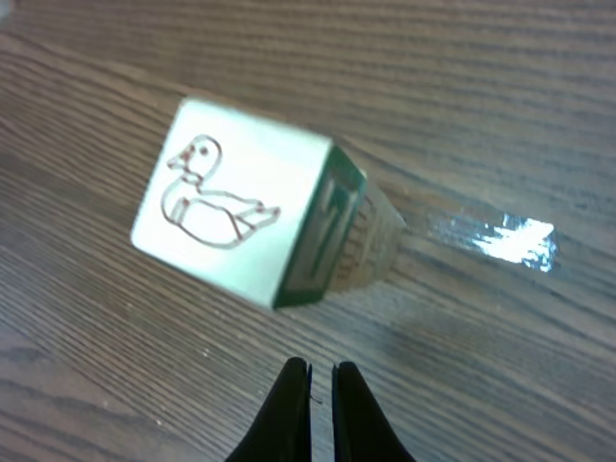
- the spot at <488, 53> observed depth: 18 cm
- the spot at <98, 76> depth estimate: 25 cm
- the spot at <606, 232> distance from viewpoint: 15 cm
- nearer item, the spot at <393, 358> vs the spot at <159, 356>: the spot at <393, 358>
